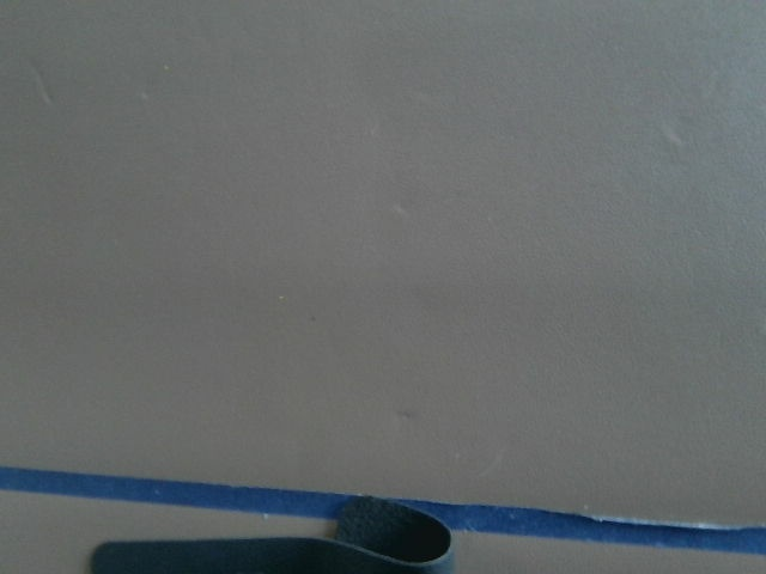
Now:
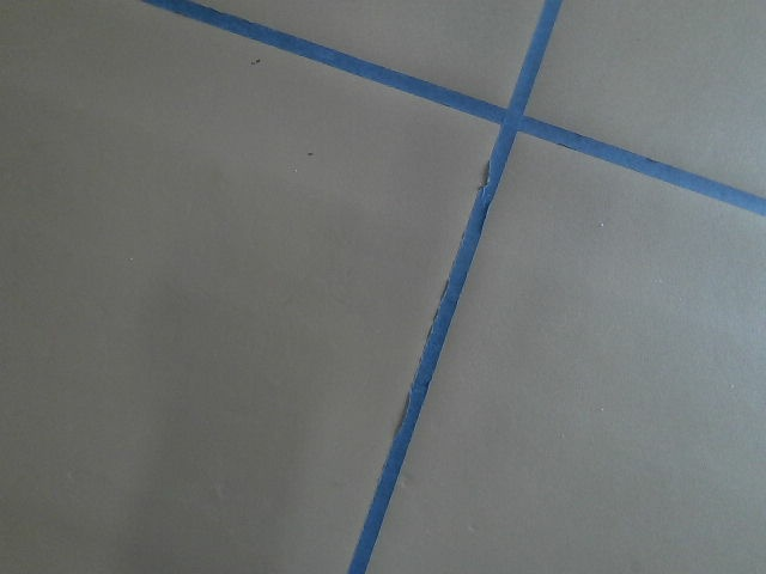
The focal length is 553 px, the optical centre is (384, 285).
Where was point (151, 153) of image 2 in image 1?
out of view
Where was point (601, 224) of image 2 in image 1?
out of view
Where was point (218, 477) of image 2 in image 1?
[659, 118]
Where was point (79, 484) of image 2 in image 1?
[420, 222]
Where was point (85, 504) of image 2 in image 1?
[441, 249]
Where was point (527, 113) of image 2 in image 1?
out of view
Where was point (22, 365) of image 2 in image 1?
[266, 70]
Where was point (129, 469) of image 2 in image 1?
[494, 165]
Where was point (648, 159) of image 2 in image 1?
out of view
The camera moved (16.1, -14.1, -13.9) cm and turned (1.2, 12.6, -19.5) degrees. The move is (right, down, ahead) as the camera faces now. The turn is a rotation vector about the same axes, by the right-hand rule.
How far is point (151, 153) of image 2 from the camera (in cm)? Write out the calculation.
Match in image 1: out of view, so can't triangulate
Depth by eye ≈ 33.6 cm
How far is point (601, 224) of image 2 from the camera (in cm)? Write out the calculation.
Match in image 1: out of view, so can't triangulate
Depth by eye ≈ 34.0 cm
